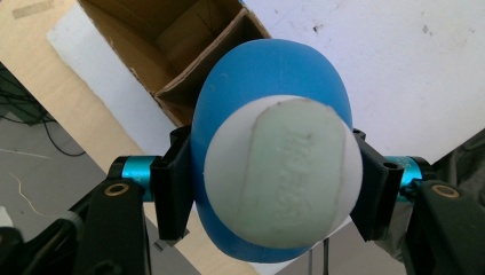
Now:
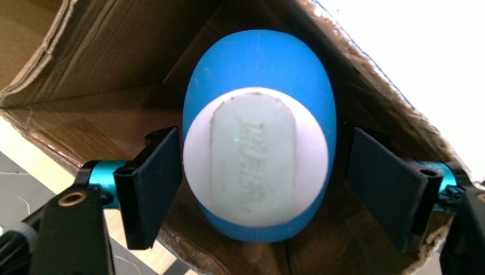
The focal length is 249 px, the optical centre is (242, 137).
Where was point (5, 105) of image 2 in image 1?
[159, 96]
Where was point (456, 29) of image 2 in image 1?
[389, 85]
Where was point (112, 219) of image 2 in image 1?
hidden
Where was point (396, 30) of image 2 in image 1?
[353, 80]
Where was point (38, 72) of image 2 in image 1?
[176, 84]
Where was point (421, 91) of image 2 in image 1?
[366, 121]
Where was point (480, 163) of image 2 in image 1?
hidden
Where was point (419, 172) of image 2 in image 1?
on the gripper
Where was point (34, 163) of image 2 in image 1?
[84, 136]
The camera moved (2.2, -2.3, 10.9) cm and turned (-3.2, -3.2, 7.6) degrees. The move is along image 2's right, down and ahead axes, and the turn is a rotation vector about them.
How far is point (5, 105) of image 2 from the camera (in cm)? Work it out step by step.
Match in image 1: (159, 96)
Lens distortion: small
With the camera's turn undone = (159, 96) rotated by (3.2, 3.2, -7.6) degrees = (168, 93)
Shift in x = 168 - 5 = 163 px
Pixels from centre = 168 - 242 = -74 px
Depth = (focal length * move right - pixels from centre * move ahead) / shift = (249 * 2.2 - (-74) * 10.9) / 163 = (547.8 - (-806.6)) / 163 = 1354.4 / 163 = 8.3 cm
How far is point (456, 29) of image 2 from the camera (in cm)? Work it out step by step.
Match in image 1: (389, 85)
Lens distortion: small
With the camera's turn undone = (389, 85) rotated by (3.2, 3.2, -7.6) degrees = (401, 47)
Shift in x = 401 - 456 = -55 px
Pixels from centre = 401 - 242 = 159 px
Depth = (focal length * move right - pixels from centre * move ahead) / shift = (249 * 2.2 - 159 * 10.9) / (-55) = (547.8 - 1733.1) / (-55) = -1185.3 / (-55) = 21.6 cm
